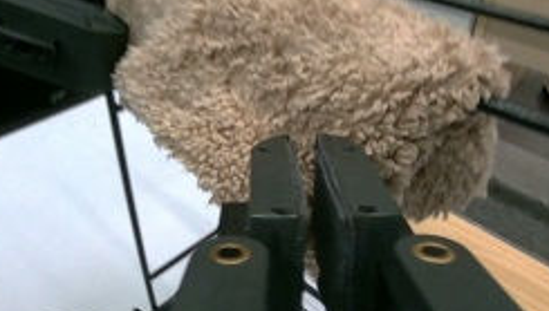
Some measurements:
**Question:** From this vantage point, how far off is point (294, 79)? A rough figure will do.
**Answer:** 14 centimetres

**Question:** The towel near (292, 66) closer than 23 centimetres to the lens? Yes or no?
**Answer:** yes

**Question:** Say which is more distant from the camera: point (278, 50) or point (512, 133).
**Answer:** point (512, 133)

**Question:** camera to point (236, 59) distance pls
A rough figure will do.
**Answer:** 15 centimetres

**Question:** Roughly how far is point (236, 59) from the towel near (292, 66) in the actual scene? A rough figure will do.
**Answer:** 2 centimetres

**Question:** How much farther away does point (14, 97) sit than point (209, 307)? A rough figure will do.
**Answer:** 151 centimetres

